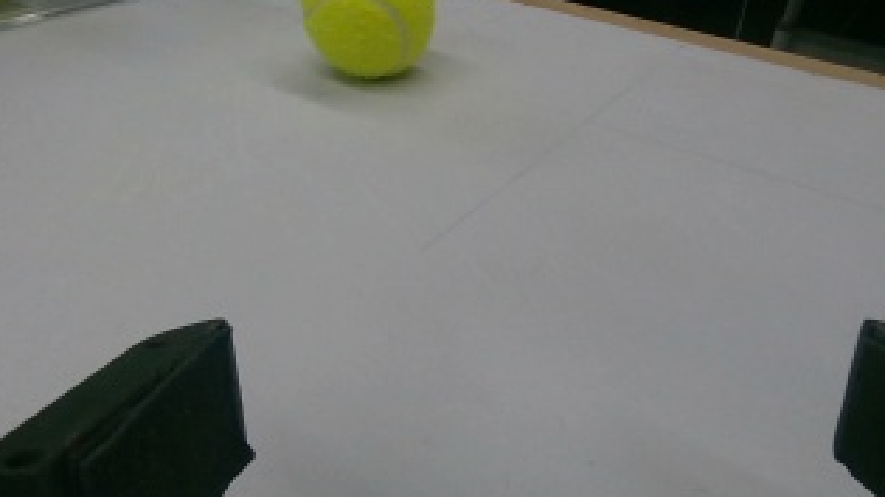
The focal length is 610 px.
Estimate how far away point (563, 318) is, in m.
0.192
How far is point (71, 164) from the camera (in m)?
0.243
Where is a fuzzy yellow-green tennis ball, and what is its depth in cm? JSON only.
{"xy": [372, 21], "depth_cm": 28.2}
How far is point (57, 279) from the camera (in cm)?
19.2
